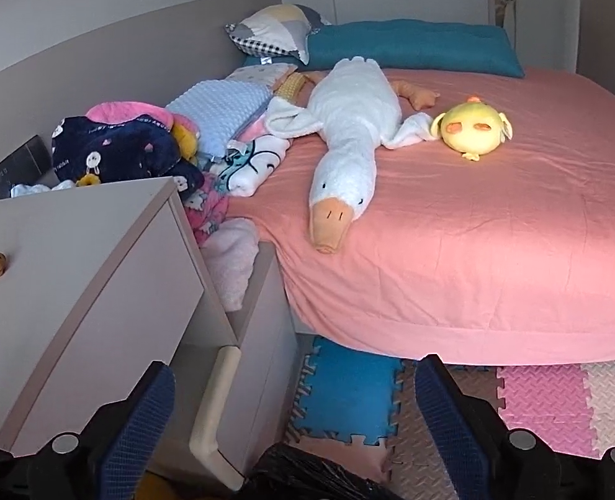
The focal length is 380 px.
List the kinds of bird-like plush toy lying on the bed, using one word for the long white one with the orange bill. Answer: Goose
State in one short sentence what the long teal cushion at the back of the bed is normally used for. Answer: It is normally used for resting or supporting the head or back.
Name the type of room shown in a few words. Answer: A bedroom
Camera distance of the pink bed at <512, 233>? Answer: Around 719 mm.
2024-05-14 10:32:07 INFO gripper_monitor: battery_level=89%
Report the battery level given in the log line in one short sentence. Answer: The battery level is 89%.
Is the point at <246, 61> nearer than 4000 mm to the camera or not? Answer: Yes.
Camera-to-black bag at <326, 469> range? Answer: Around 625 mm.
